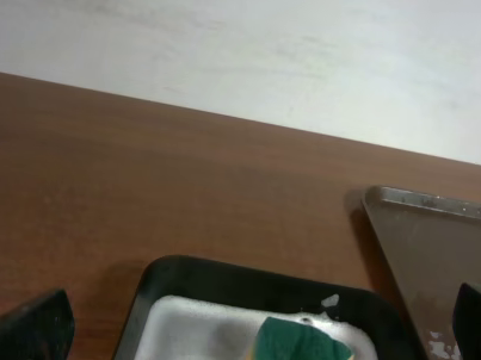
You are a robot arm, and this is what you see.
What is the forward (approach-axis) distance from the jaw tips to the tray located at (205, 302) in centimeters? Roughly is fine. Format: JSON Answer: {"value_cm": 15}
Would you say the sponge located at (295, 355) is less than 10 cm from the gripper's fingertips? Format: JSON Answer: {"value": false}
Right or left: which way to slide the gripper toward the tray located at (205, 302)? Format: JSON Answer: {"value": "left"}
